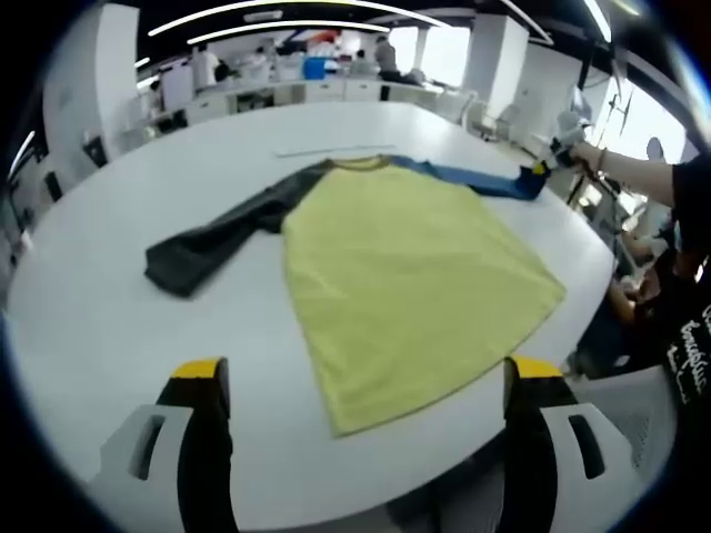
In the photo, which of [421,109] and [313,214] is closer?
[313,214]

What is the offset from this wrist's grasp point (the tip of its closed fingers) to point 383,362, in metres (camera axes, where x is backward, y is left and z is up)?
(-0.071, -0.020, -0.039)

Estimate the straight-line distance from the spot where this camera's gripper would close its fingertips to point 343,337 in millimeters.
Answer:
88

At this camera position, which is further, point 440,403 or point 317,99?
point 317,99

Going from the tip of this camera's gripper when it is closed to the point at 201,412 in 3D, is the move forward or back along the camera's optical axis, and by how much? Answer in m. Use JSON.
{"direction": "back", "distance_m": 0.069}

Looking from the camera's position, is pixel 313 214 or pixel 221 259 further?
pixel 313 214

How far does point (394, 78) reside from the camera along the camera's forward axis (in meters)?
2.13

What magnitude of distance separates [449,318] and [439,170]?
346 millimetres

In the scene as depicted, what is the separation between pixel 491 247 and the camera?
31.3 cm

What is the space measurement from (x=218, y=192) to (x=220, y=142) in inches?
12.45

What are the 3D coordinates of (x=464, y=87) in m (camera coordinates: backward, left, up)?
(-3.238, -1.891, 3.266)

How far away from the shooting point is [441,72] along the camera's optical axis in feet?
12.21

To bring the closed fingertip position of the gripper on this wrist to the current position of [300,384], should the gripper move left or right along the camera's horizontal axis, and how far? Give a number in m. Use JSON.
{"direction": "left", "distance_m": 0.052}

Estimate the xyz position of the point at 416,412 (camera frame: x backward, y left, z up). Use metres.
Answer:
(-0.167, -0.044, -0.129)

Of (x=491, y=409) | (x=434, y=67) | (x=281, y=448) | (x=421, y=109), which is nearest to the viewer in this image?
(x=281, y=448)

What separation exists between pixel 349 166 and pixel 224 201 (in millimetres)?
236

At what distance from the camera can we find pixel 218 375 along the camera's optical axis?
78 millimetres

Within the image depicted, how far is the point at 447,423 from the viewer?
159 millimetres

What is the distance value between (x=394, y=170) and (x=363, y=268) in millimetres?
252

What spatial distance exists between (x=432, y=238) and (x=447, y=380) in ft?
0.61

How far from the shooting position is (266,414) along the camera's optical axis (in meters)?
0.15

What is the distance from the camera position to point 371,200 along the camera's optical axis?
352 mm

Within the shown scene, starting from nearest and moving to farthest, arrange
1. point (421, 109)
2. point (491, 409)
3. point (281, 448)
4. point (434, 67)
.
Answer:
point (281, 448)
point (491, 409)
point (421, 109)
point (434, 67)

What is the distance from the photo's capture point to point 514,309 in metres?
0.24

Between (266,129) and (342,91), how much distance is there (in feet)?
5.84

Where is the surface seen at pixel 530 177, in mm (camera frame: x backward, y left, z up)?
(-433, -395, 199)

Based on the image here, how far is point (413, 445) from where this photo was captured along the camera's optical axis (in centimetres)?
14.6
